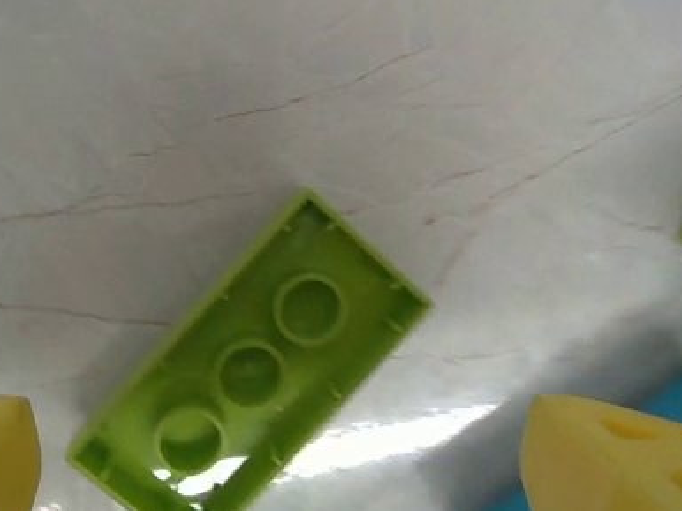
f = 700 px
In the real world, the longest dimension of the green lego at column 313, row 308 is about 0.064 metres.
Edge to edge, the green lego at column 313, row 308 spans 0.031 metres.
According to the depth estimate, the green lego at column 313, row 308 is 0.127 metres from the camera.
